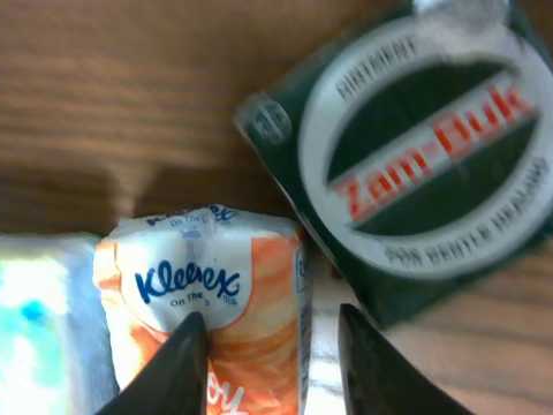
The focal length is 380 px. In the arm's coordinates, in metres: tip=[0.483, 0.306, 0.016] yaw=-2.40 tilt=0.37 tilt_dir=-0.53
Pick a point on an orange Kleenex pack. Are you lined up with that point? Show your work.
Orange Kleenex pack: pixel (205, 306)
Where the gripper would land: (263, 342)
Offset right in the picture ≈ -0.013 m
Offset up in the picture ≈ 0.011 m
Picture right, in the arm's axes = (cos(yaw), sin(yaw)) = (cos(-2.40), sin(-2.40)) = (-0.737, -0.675)
Picture up, in the arm's axes = (-sin(yaw), cos(yaw)) = (0.675, -0.737)
Move = offset right × picture right + offset up × picture up = -0.013 × (-0.737, -0.675) + 0.011 × (0.675, -0.737) = (0.017, 0.001) m
New position = tip + move = (0.483, 0.306) + (0.017, 0.001) = (0.500, 0.307) m
Length of the move = √(0.017² + 0.001²) = 0.017 m
Lined up (within 0.02 m)? 0.017 < 0.02, so yes
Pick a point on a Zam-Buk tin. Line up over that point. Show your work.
Zam-Buk tin: pixel (440, 161)
Where the gripper would land: (263, 342)
Offset right in the picture ≈ 0.039 m
Offset up in the picture ≈ 0.046 m
Picture right, in the arm's axes = (cos(yaw), sin(yaw)) = (cos(-2.40), sin(-2.40)) = (-0.737, -0.675)
Picture up, in the arm's axes = (-sin(yaw), cos(yaw)) = (0.675, -0.737)
Move = offset right × picture right + offset up × picture up = 0.039 × (-0.737, -0.675) + 0.046 × (0.675, -0.737) = (0.002, -0.060) m
New position = tip + move = (0.483, 0.306) + (0.002, -0.060) = (0.485, 0.246) m
Length of the move = √(0.002² + (-0.060)²) = 0.060 m
Lined up already (within 0.02 m)? 0.060 ≥ 0.02, so no
